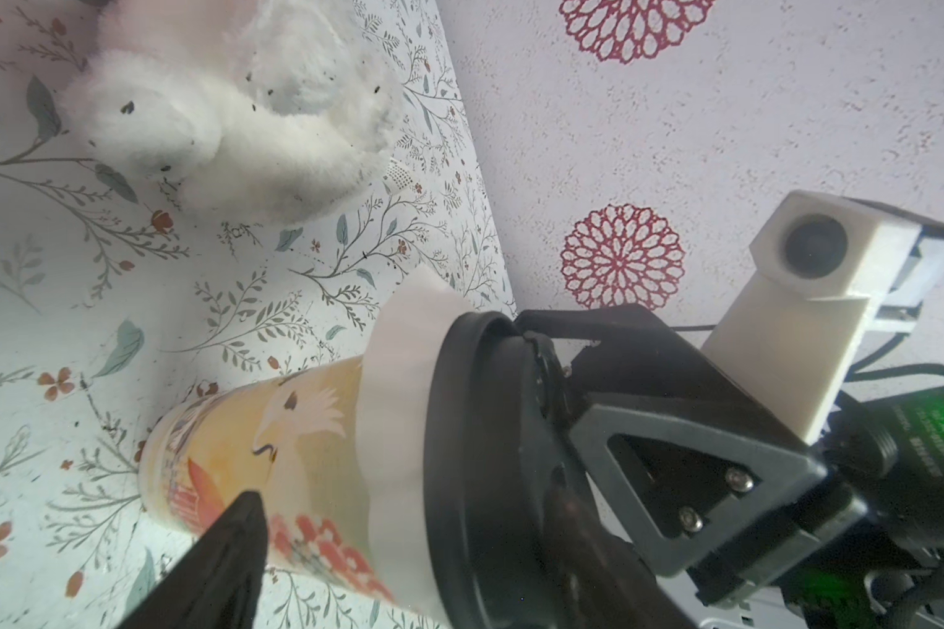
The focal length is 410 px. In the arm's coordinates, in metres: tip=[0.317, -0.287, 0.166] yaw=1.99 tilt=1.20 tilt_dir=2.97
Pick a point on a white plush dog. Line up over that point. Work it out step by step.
White plush dog: pixel (206, 59)
Going straight down, the gripper lands at: (345, 504)
Offset right in the picture ≈ -0.035 m
Offset up in the picture ≈ 0.158 m
Picture right, in the arm's axes = (cos(yaw), sin(yaw)) = (cos(1.99), sin(1.99)) = (-0.407, 0.913)
Picture up, in the arm's axes = (-sin(yaw), cos(yaw)) = (-0.913, -0.407)
Move = offset right × picture right + offset up × picture up = -0.035 × (-0.407, 0.913) + 0.158 × (-0.913, -0.407) = (-0.130, -0.096) m
Goal = tip + move = (0.317, -0.287) + (-0.130, -0.096) = (0.187, -0.383) m
Distance to move = √((-0.130)² + (-0.096)²) = 0.162 m
Lined up already (within 0.02 m)? 0.162 ≥ 0.02, so no
